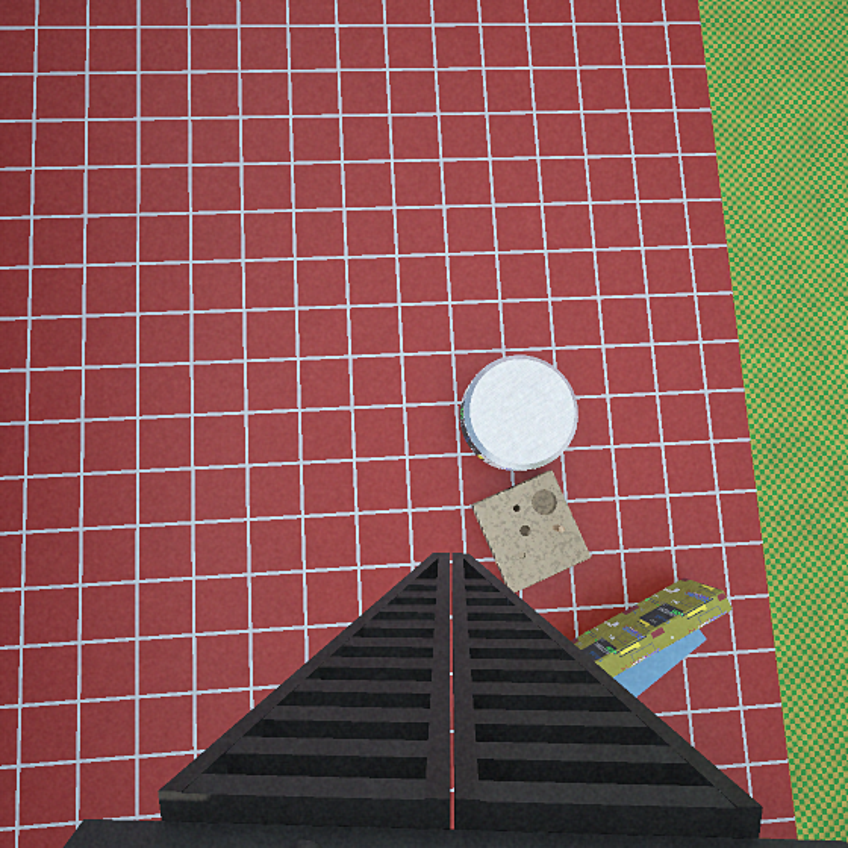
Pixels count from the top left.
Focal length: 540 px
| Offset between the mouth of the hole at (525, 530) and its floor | 0.7 centimeters |
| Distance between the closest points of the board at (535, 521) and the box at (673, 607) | 5.0 centimeters |
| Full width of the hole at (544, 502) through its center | 1.9 centimeters |
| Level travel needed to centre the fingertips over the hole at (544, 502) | 9.8 centimeters |
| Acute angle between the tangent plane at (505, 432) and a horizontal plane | 0° |
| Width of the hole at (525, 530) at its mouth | 0.8 centimeters |
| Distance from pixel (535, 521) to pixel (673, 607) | 11.1 centimeters |
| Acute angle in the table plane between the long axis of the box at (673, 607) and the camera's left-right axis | 27° |
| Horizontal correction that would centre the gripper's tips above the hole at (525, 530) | 8.2 centimeters |
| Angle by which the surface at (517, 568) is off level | 0° |
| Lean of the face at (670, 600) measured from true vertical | 0° |
